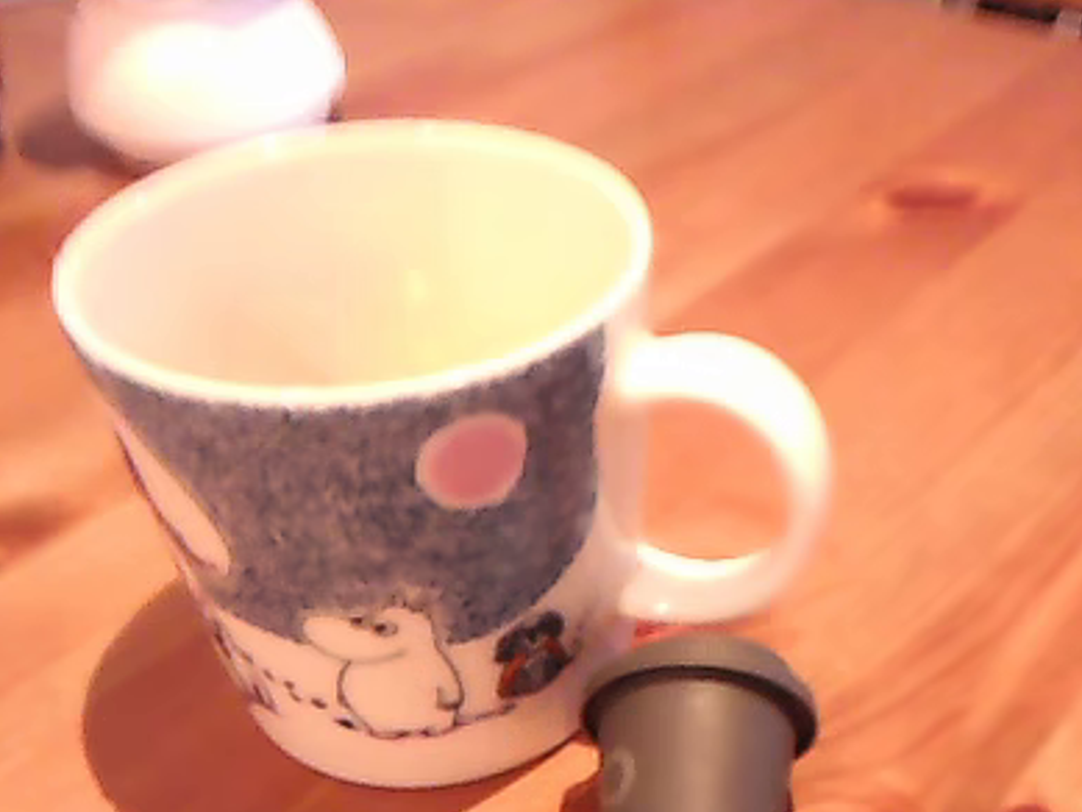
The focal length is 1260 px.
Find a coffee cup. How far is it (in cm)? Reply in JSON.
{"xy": [349, 440], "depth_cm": 15.2}
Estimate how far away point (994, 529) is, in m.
0.257
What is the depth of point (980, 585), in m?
0.245
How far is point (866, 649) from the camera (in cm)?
23.2
